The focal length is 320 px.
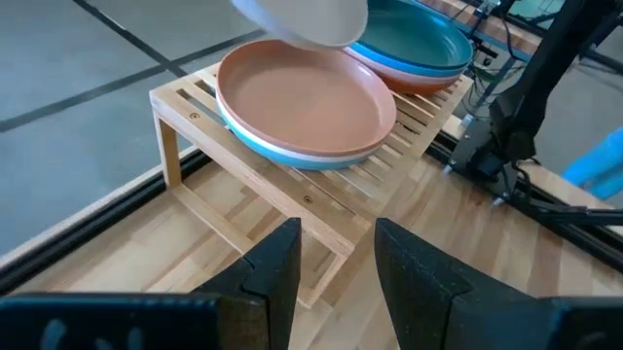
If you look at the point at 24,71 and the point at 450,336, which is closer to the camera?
the point at 450,336

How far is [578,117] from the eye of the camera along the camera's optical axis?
8.042ft

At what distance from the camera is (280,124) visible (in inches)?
11.92

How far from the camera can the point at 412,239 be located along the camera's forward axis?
3.41 inches

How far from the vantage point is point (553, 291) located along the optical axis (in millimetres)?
490

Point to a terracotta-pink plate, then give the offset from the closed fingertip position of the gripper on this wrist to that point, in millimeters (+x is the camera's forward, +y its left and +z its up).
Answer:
(307, 97), offset (232, 17, 105)

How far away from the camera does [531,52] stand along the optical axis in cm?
133.7

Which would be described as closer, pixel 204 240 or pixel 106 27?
pixel 204 240

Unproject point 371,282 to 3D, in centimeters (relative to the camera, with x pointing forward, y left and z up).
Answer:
(42.4, -7.8, -14.2)

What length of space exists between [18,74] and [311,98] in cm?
205.5

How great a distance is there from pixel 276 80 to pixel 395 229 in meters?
0.289

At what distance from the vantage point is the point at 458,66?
38.2 cm

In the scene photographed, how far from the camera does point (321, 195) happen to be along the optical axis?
11.06 inches

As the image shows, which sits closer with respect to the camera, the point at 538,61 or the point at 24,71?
the point at 538,61

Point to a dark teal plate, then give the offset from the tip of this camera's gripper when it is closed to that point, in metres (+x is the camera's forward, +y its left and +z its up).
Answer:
(414, 39), offset (0.348, -0.137, 0.221)

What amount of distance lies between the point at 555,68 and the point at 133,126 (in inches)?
67.02

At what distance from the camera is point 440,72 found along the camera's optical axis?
0.374 m

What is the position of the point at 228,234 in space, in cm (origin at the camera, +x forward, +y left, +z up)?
(41.3, 11.2, -7.5)

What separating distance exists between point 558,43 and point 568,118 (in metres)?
2.592
